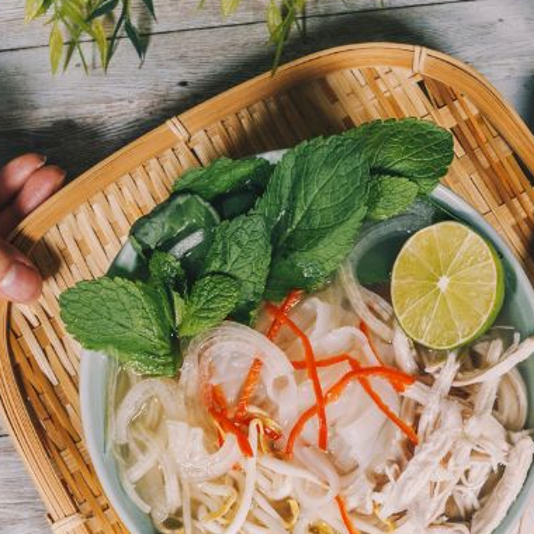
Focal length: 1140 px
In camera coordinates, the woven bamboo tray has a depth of 41 cm.
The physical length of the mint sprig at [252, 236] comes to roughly 14 cm.
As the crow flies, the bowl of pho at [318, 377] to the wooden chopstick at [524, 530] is 10 cm.
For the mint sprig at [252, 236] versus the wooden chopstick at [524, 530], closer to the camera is the mint sprig.
